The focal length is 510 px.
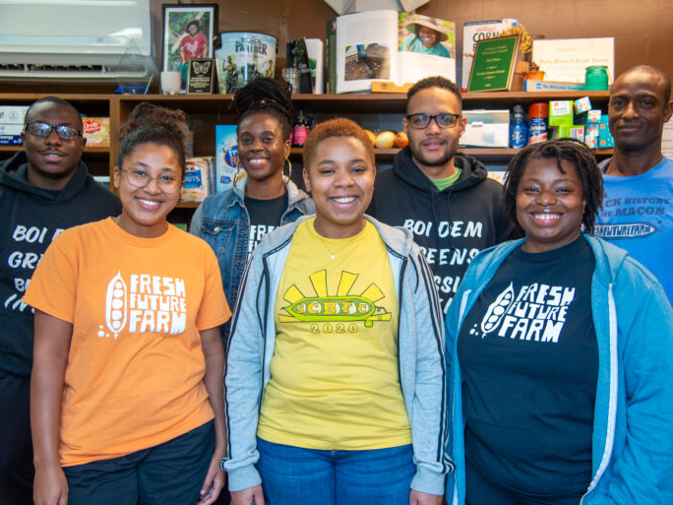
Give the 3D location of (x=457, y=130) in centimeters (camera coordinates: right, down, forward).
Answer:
(44, -44, 182)

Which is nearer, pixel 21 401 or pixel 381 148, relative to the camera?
pixel 21 401

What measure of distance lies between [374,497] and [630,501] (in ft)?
1.85

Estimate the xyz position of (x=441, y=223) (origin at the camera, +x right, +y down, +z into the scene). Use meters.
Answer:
(0.37, -0.10, 1.78)

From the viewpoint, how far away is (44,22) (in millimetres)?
2946

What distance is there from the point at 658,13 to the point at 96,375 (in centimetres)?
349

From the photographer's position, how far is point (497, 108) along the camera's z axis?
2823mm

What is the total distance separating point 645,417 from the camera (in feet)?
3.53

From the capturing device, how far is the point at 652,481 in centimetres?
106

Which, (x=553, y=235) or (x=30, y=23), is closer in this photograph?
(x=553, y=235)

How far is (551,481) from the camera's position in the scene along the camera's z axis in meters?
1.12

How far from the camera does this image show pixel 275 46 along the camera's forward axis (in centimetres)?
280

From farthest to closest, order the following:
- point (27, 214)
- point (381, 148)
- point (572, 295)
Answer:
point (381, 148) > point (27, 214) > point (572, 295)

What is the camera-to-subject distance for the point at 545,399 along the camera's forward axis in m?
1.14

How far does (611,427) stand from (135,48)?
2.99 meters

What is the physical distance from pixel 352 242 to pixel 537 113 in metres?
1.79

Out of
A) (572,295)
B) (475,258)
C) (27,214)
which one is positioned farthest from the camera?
(27,214)

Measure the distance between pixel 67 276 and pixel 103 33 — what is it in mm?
2238

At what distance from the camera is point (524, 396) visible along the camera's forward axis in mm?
1165

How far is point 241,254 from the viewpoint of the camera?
6.20 feet

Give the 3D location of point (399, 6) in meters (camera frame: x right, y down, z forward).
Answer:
(0.37, -1.45, 2.97)

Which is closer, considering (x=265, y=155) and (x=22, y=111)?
(x=265, y=155)

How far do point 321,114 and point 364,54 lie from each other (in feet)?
1.61
